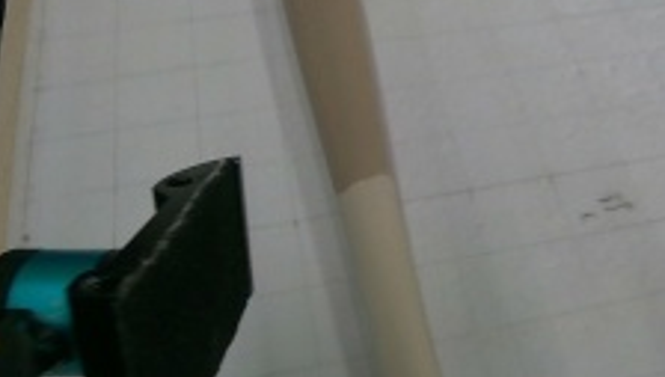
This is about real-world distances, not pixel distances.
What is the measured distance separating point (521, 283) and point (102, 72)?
140 mm

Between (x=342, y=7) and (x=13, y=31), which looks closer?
(x=342, y=7)

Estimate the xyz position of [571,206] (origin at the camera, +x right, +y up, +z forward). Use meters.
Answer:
(0.067, -0.005, 0.174)

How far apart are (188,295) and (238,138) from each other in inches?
4.55

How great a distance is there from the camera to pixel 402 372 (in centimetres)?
15.4

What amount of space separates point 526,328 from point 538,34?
3.98 inches

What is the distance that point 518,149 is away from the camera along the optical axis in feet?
0.606

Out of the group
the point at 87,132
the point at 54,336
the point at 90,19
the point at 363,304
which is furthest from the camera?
the point at 90,19

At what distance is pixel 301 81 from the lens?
7.91 inches

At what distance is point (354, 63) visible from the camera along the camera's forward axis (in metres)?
0.192

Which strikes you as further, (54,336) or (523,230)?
(523,230)

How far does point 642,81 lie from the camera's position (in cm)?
19.5

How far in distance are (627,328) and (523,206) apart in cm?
4.2

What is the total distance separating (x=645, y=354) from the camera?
153mm

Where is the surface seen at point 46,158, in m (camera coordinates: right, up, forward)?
(-0.080, 0.009, 0.191)

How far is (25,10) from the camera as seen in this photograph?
223mm

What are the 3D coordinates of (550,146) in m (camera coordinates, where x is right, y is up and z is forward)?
(0.064, 0.012, 0.184)

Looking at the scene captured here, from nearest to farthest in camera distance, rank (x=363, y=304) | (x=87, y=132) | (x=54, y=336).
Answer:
(x=54, y=336), (x=363, y=304), (x=87, y=132)

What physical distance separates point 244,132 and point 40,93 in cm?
6.4

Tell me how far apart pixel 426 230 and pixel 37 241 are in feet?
0.335

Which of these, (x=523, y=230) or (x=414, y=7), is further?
(x=414, y=7)

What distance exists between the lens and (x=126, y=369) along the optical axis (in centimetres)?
6.7

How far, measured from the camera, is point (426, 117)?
192 mm
